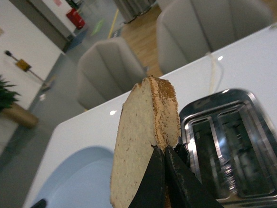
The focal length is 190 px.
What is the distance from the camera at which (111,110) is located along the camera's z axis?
86.7cm

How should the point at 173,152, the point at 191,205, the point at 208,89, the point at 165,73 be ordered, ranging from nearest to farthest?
the point at 191,205
the point at 173,152
the point at 208,89
the point at 165,73

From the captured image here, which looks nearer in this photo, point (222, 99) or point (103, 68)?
point (222, 99)

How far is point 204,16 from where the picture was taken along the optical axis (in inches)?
32.91

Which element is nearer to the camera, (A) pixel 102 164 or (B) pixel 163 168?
(B) pixel 163 168

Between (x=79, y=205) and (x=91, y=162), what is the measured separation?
6.2cm

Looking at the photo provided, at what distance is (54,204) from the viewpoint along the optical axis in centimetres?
29.2

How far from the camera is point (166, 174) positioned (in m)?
0.086

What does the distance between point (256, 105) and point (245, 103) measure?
0.057 ft

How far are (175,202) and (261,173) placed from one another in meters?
0.239

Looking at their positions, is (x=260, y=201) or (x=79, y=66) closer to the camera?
(x=260, y=201)

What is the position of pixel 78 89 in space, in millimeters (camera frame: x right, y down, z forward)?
(-341, -81, 1080)

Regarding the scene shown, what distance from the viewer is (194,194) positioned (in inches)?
2.54

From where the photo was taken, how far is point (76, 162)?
30.3 centimetres

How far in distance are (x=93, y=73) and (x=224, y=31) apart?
703mm

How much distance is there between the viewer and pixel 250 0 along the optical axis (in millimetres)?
717

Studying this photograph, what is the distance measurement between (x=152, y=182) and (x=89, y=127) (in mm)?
848

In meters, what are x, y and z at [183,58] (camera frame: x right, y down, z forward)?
(0.216, -0.218, 0.902)

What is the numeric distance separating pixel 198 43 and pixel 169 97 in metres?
0.857

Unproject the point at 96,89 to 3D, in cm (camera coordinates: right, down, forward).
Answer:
(-25.6, -8.7, 115.1)

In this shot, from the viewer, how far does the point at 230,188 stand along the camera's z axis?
0.261 metres

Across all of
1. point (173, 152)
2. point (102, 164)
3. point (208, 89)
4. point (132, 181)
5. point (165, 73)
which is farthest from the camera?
point (165, 73)

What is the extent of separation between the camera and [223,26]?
2.727 ft
